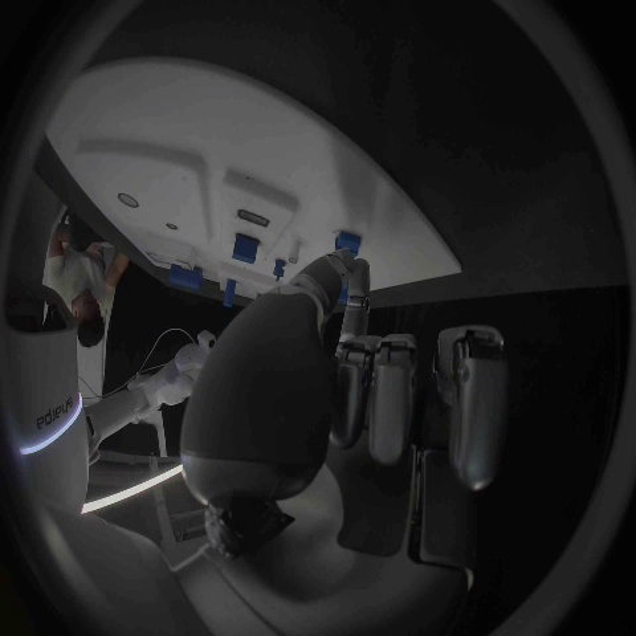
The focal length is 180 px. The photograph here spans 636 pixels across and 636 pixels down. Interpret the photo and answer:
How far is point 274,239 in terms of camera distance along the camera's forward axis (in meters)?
0.150

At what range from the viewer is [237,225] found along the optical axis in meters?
0.133

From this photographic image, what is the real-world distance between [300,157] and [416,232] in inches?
3.71

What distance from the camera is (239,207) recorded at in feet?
0.363

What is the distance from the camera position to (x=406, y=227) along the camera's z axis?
11.8 cm

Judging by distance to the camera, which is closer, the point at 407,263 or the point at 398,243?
the point at 398,243

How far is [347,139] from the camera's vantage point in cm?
7.3

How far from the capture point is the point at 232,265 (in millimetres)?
252

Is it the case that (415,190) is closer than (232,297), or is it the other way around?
(415,190)

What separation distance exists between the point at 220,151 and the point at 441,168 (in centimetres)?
12.4

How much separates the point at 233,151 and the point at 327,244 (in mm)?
104

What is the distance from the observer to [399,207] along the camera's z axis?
102 mm

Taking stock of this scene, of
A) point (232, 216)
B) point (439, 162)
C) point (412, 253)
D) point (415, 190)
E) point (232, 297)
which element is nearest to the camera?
point (439, 162)

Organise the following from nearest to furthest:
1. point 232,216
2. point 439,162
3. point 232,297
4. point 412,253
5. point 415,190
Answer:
point 439,162, point 415,190, point 232,216, point 412,253, point 232,297

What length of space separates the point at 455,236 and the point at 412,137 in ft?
0.279

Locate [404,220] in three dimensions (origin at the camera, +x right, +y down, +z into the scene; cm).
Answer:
(6.0, -5.5, 11.2)

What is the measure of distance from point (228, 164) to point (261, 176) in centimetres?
2.2

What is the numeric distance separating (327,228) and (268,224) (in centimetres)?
4.8

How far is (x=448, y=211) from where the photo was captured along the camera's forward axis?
0.097m

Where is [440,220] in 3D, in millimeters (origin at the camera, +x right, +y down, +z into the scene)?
(88, -57, 107)

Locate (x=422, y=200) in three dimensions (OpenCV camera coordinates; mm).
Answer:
(67, -62, 98)

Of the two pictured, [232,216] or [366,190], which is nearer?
[366,190]

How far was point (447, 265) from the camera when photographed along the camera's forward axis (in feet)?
0.485
